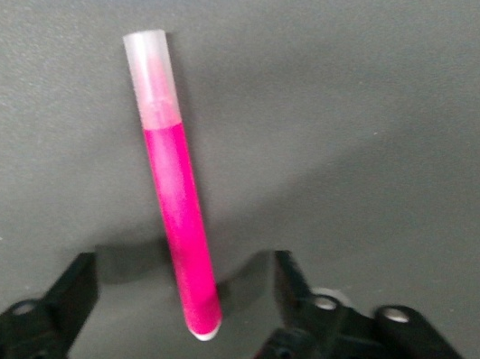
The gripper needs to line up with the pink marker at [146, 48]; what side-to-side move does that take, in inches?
Left by 0.5in
